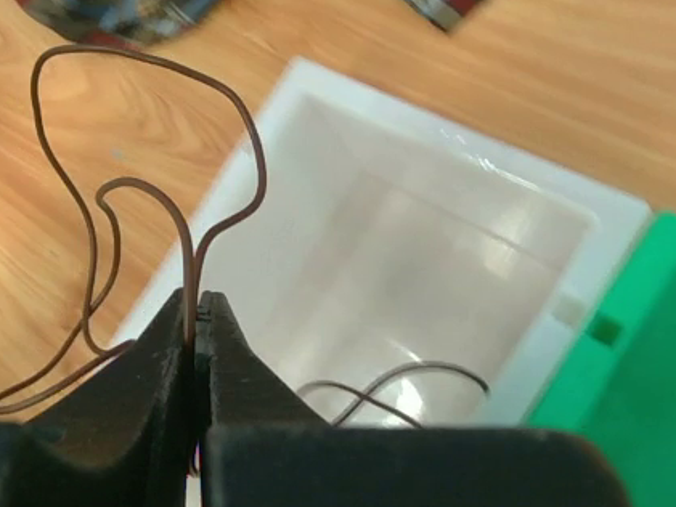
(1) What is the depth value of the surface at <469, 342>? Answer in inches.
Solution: about 10.7 in
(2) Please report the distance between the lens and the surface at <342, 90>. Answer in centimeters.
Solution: about 22.8 cm
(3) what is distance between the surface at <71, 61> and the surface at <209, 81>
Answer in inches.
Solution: about 3.9 in
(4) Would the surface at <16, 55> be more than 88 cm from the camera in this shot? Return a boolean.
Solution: false
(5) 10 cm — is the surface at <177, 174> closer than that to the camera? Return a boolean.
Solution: false
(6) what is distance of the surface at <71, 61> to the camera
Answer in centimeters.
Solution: about 38.0 cm
